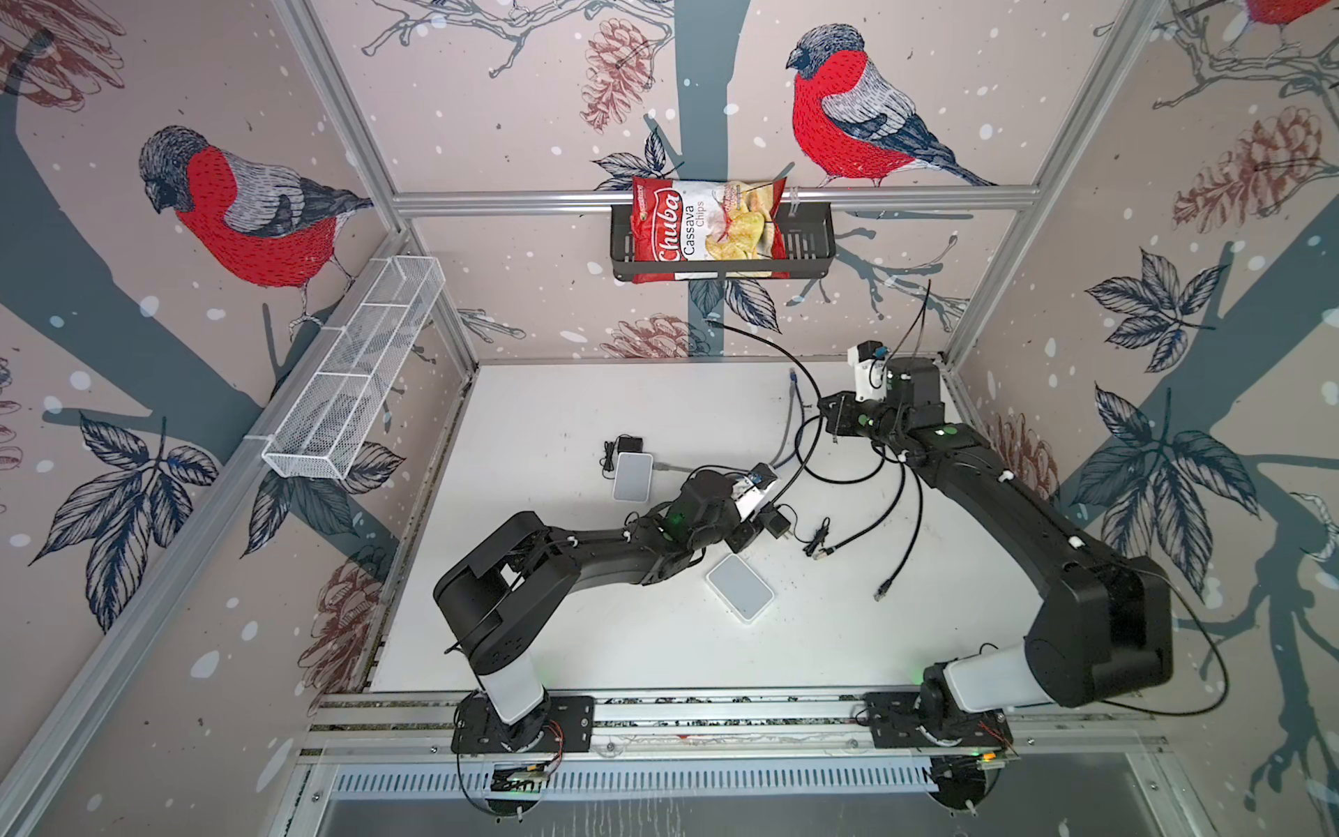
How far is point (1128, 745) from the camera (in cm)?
72.5
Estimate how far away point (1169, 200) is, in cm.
70.0
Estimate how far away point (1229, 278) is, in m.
0.628
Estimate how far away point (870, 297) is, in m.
1.174
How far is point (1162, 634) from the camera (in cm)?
43.7
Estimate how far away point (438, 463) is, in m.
1.115
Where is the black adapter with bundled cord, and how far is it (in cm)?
(624, 443), 105.1 cm
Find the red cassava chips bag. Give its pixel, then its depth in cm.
(673, 219), 90.7 cm
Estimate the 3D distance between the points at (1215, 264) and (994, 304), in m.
0.494
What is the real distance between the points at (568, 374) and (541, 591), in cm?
82.6
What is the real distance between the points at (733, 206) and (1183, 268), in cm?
64.3
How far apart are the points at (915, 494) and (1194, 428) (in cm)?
42.4
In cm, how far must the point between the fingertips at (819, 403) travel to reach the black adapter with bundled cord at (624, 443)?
40.9
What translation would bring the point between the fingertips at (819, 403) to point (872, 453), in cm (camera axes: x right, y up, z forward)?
5.4, -7.6, -9.8
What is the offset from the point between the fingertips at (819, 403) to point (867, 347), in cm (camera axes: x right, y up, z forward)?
4.6, 8.6, -10.0
